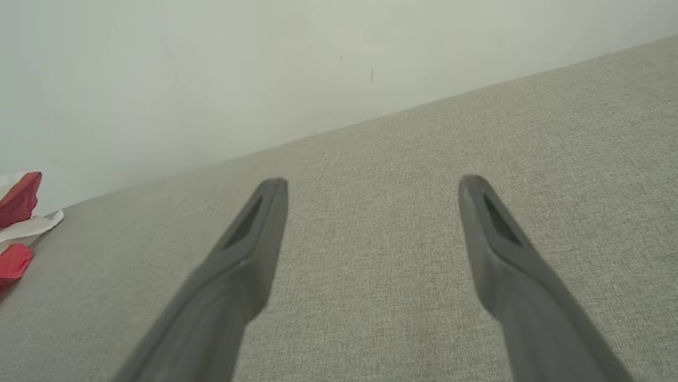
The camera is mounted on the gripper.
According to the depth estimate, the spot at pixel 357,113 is 0.640m from the camera.
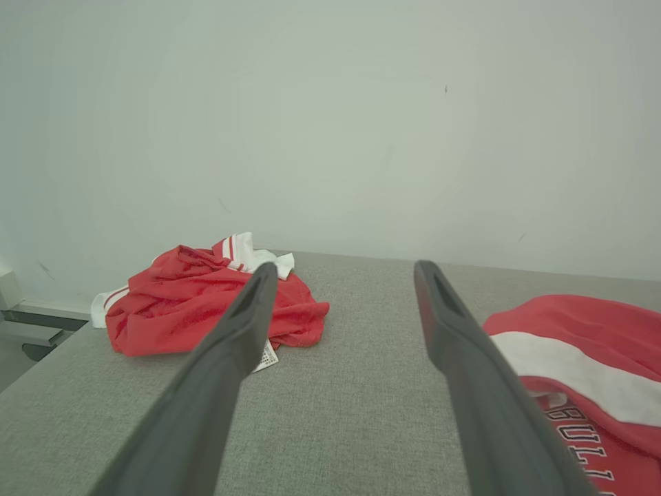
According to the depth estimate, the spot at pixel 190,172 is 0.667m from the camera.
